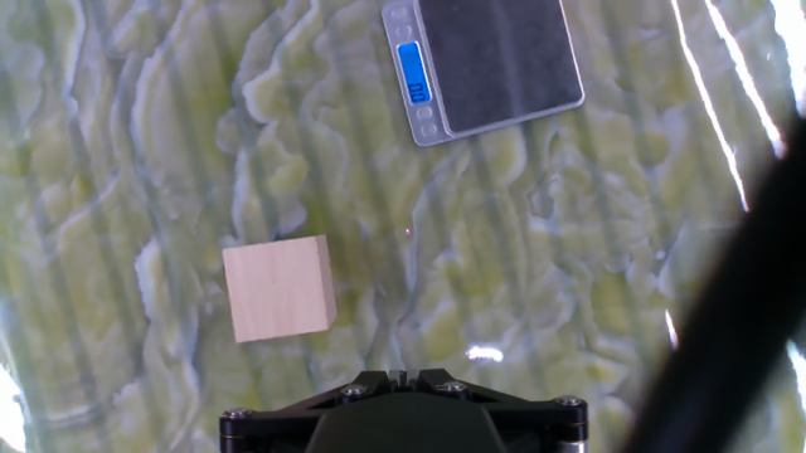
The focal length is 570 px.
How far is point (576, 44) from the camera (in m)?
0.423
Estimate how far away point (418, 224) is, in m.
0.424
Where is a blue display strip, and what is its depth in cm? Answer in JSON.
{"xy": [407, 49], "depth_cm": 41.0}
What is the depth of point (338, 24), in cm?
41.8
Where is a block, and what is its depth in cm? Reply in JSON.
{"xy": [278, 271], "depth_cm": 36.2}
